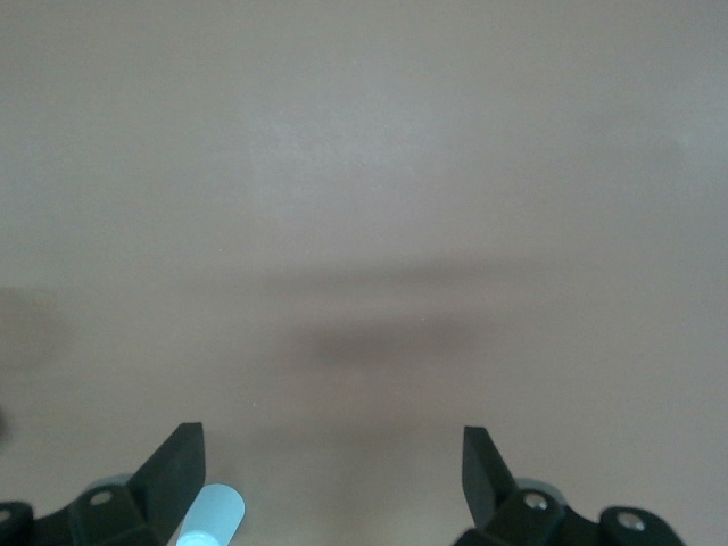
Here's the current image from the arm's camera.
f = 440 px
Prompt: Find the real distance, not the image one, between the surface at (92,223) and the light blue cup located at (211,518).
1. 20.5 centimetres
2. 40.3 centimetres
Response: 2

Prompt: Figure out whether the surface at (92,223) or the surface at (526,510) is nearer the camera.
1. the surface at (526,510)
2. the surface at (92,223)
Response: 1

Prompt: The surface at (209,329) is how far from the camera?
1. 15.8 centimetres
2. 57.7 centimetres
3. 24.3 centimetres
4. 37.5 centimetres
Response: 2

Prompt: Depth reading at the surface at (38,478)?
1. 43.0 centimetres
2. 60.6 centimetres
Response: 2

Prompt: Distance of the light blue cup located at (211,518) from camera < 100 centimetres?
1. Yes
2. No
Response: 1

